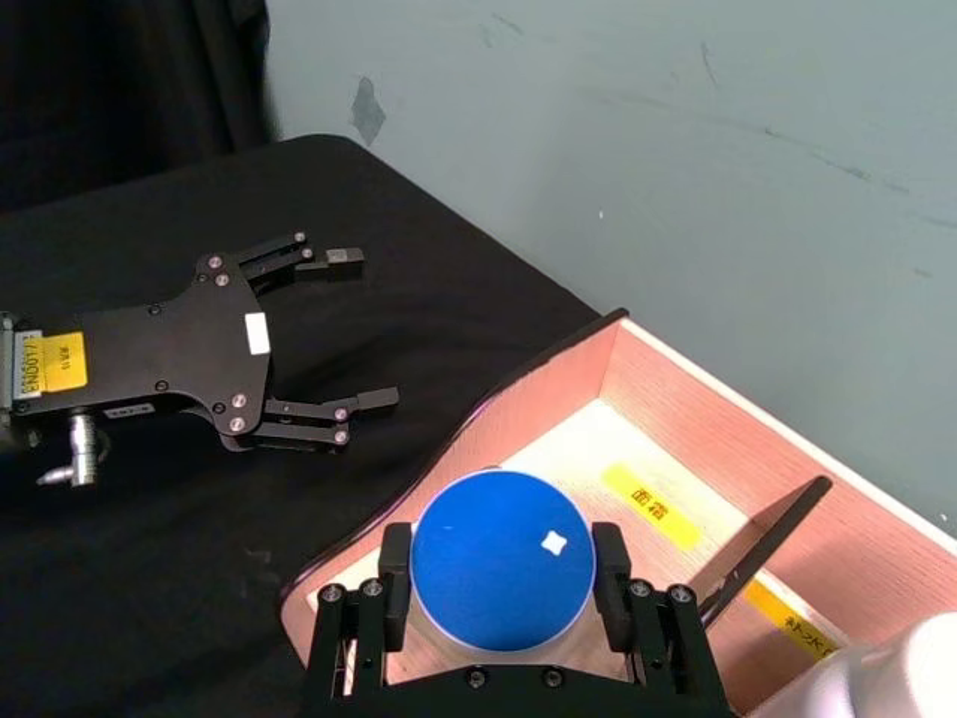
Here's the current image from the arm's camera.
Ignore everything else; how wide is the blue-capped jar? approx. 4.6 cm
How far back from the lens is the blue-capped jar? approx. 14.7 cm
